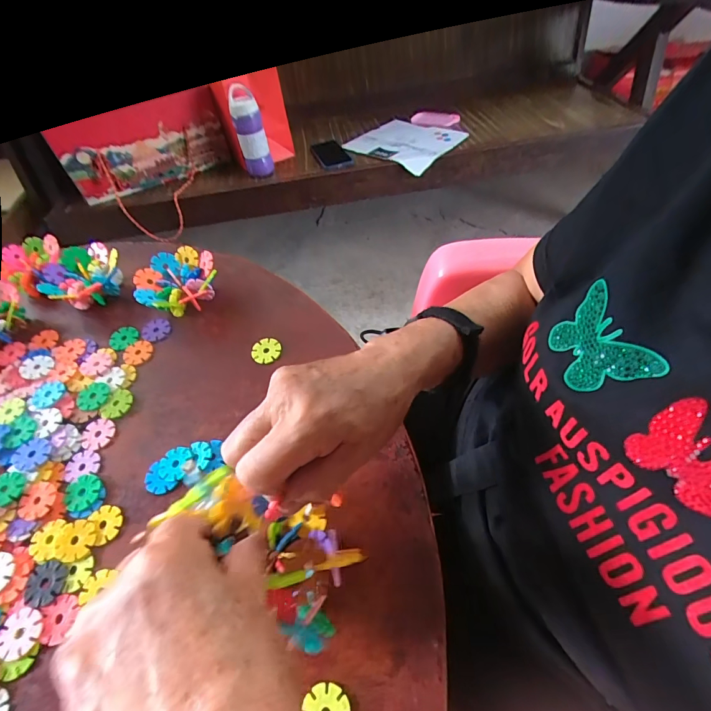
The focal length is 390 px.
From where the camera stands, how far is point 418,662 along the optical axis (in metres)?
0.27

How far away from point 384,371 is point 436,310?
0.09 metres

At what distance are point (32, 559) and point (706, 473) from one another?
0.45 metres

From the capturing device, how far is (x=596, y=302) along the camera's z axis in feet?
0.68

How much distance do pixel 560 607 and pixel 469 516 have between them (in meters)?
0.09

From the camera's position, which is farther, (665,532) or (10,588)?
(10,588)

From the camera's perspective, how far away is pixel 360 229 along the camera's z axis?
1264 mm

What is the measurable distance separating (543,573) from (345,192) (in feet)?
2.89

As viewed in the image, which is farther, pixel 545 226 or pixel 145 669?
pixel 545 226

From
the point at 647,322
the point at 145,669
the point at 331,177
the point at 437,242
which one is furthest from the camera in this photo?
the point at 437,242

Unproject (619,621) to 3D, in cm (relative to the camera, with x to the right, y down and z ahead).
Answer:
(12.8, 12.9, 18.9)

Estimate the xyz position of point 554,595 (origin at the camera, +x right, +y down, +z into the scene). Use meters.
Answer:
(0.120, 0.145, 0.234)

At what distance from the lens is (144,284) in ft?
1.44

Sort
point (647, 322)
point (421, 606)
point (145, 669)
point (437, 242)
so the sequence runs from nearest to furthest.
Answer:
1. point (145, 669)
2. point (647, 322)
3. point (421, 606)
4. point (437, 242)

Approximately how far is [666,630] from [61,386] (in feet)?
1.64

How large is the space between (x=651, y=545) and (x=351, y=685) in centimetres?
21.1

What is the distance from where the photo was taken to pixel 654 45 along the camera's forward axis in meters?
0.94

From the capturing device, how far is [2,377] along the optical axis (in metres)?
0.42

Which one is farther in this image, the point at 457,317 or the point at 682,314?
the point at 457,317

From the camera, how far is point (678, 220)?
0.18 meters

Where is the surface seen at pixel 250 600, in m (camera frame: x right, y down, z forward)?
(-0.039, 0.091, 0.145)

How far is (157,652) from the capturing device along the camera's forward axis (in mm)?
125

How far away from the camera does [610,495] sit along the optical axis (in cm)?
20.2
